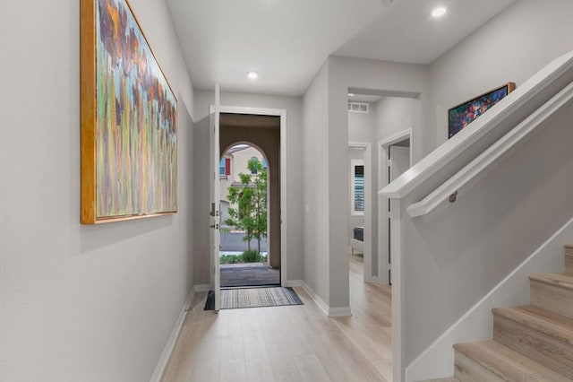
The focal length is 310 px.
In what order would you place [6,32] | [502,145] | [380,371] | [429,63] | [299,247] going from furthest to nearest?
[299,247], [429,63], [380,371], [502,145], [6,32]

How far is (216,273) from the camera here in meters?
3.18

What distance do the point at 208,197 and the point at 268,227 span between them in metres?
1.97

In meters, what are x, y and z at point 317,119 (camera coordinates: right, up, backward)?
(0.36, 0.83, -3.56)

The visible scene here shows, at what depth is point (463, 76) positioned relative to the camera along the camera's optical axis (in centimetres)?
295

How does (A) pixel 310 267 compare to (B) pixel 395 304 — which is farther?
(A) pixel 310 267

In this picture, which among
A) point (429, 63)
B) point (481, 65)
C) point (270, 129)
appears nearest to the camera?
point (481, 65)

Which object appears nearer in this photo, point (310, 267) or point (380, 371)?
point (380, 371)

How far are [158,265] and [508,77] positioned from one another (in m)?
3.06

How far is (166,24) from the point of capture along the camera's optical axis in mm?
2336

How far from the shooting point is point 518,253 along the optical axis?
72.4 inches

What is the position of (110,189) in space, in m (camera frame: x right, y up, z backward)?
(-0.64, 0.00, -1.12)

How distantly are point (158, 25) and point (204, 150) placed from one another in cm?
220

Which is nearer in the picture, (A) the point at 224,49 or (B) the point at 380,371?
(B) the point at 380,371

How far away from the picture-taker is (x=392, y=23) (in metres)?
2.66

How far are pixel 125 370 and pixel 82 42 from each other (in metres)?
1.36

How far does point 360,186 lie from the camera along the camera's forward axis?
792cm

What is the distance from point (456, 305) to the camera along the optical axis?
1.76m

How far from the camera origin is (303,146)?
4.28 m

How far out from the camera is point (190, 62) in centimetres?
334

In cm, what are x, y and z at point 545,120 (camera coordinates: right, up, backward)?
(150, 41, -178)

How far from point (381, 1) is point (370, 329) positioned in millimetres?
2738

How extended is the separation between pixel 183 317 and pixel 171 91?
84.4 inches
